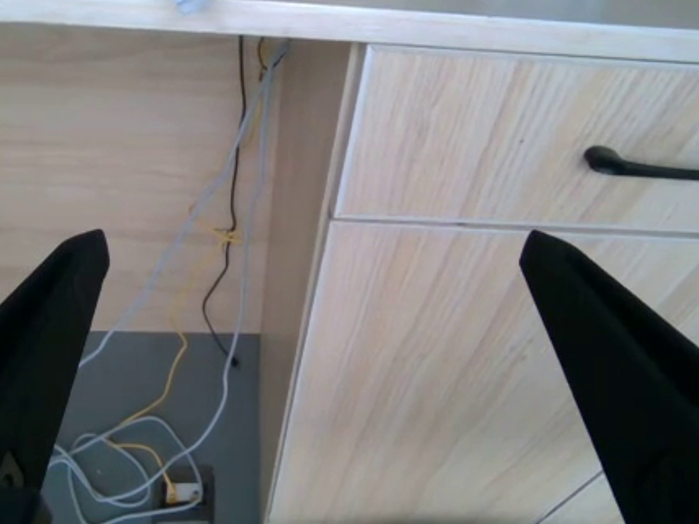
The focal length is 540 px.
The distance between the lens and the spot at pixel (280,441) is 24.7 inches.
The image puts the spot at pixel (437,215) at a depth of 15.2 inches.
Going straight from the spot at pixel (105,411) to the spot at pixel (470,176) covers 38.2 inches.
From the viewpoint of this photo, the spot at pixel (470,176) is 14.3 inches away.
